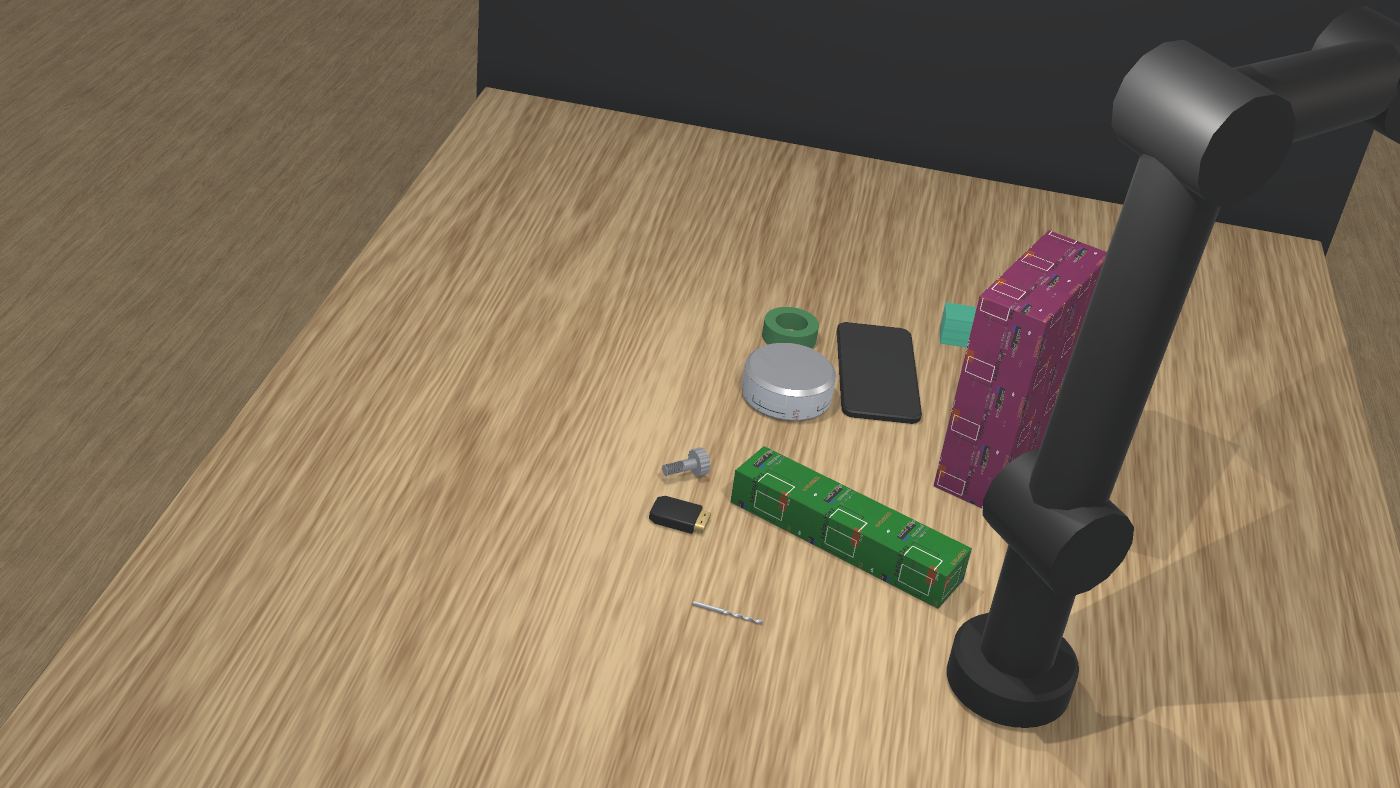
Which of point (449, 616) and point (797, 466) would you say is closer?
point (449, 616)

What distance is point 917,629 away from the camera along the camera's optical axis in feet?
4.164

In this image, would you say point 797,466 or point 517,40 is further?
point 517,40

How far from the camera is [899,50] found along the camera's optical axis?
1.854 metres

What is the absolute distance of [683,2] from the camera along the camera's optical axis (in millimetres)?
1873

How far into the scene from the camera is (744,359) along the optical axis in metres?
1.554

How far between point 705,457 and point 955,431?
21.5cm

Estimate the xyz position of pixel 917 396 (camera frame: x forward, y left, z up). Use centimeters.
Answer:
(151.9, -20.5, -0.2)

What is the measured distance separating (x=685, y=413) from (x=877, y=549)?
0.840 feet

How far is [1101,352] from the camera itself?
3.394 ft

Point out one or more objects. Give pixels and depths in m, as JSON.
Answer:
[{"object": "block", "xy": [956, 324], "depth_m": 1.599}, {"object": "can", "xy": [788, 381], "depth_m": 1.469}]

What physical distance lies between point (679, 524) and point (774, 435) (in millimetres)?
168

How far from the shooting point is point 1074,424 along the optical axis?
3.499 ft

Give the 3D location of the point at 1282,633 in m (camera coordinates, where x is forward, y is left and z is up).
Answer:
(1.312, -0.473, -0.195)

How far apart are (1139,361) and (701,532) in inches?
17.20

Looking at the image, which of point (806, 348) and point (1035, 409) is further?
point (806, 348)

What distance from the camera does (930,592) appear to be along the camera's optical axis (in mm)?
1287

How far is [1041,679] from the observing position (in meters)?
1.188
